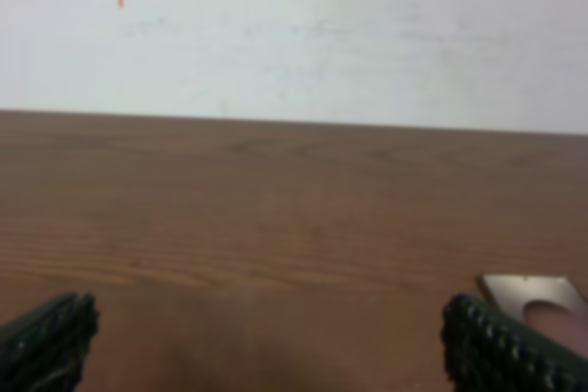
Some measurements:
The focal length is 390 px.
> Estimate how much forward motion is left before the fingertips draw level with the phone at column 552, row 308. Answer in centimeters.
16.6
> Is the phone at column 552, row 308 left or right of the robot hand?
right
